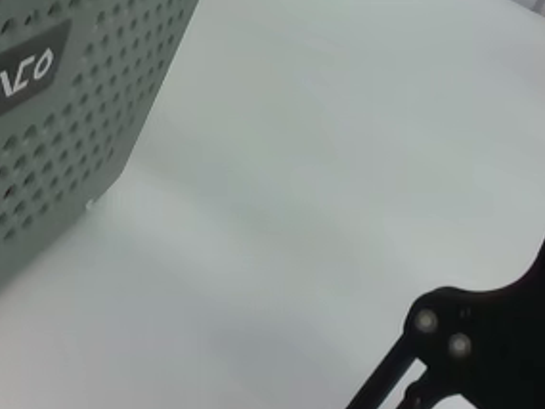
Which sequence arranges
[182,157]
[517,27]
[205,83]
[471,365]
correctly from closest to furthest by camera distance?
1. [471,365]
2. [182,157]
3. [205,83]
4. [517,27]

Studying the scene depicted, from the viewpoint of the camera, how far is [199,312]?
41.0cm

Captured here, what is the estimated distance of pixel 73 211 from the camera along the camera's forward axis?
15.58 inches

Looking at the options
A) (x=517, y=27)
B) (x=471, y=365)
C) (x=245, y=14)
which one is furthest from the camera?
(x=517, y=27)

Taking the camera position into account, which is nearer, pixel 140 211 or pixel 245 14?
pixel 140 211

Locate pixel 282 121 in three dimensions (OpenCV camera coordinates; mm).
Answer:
(5, -40, 561)

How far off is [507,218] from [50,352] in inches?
11.04

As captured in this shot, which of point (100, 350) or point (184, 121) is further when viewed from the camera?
point (184, 121)

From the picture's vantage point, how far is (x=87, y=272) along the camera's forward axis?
40.2 centimetres

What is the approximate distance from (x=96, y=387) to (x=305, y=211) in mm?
165

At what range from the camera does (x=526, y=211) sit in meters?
0.59

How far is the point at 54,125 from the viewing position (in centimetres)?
32.5

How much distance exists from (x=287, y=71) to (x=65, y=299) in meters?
0.26

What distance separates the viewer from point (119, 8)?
0.33 meters

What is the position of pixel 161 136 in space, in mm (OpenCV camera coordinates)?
(-48, -29, 501)

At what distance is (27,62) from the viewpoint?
0.29 metres

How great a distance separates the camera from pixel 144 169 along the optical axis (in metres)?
0.47

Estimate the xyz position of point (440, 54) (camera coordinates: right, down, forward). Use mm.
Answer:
(104, -93, 724)

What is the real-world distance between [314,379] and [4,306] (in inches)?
4.31

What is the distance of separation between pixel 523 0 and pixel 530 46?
0.08m

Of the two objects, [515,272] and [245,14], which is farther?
[245,14]

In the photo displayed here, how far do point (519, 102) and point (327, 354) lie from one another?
0.34 meters

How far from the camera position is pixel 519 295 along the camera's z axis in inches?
11.10
